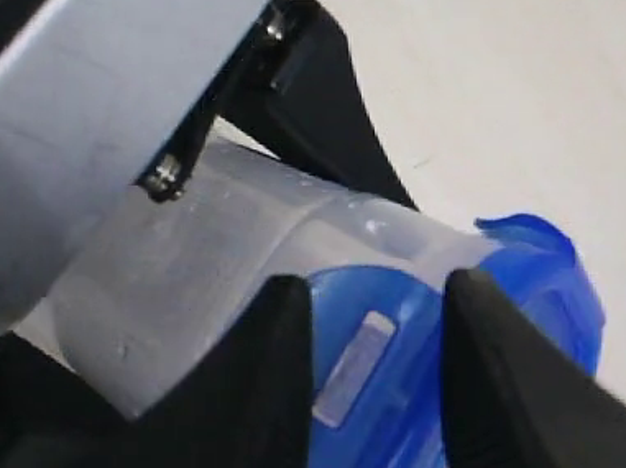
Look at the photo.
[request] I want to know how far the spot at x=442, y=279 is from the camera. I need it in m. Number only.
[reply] 0.135
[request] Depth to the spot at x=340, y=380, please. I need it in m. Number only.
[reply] 0.131
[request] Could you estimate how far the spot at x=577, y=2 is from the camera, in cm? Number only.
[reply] 31.2
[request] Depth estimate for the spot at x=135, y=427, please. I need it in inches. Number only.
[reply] 3.1
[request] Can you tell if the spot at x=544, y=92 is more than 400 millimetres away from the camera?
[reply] no
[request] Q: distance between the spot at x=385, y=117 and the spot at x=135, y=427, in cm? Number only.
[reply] 22.2
